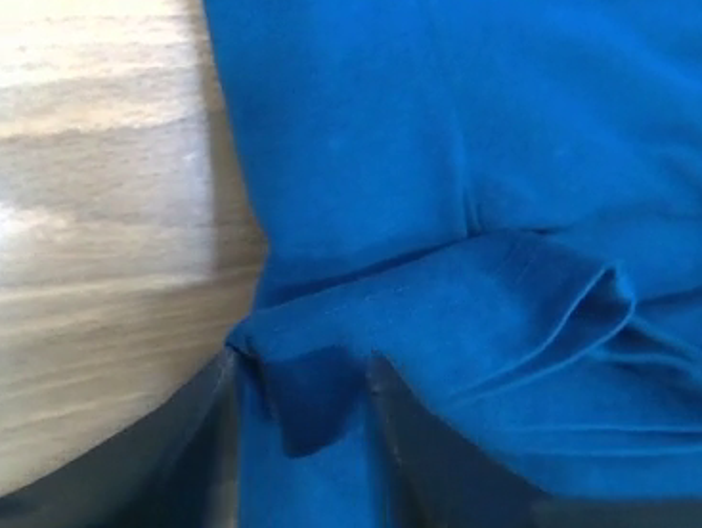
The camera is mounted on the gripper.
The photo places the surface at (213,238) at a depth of 8in.
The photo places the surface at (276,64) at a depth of 7in.
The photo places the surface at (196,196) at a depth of 7in.
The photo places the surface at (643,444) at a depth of 8in.
